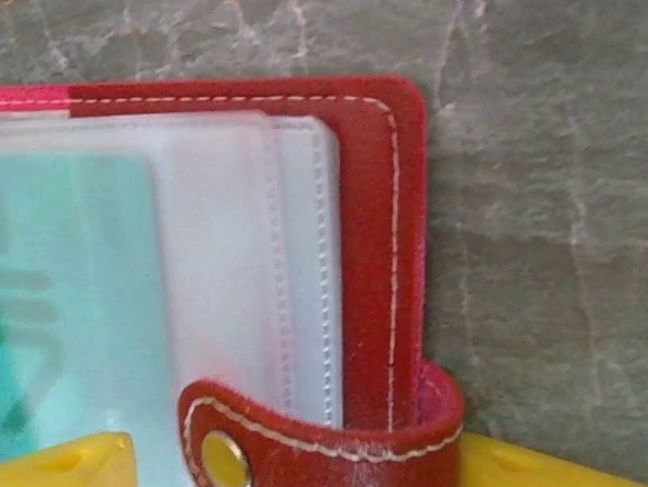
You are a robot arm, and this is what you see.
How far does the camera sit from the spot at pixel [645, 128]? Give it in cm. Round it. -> Around 7cm.
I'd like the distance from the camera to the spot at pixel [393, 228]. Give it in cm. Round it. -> 8cm from the camera.
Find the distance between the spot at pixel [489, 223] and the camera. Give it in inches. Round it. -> Close to 3in.
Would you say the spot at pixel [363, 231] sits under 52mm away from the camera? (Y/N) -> N
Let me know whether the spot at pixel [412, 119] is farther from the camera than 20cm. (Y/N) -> N
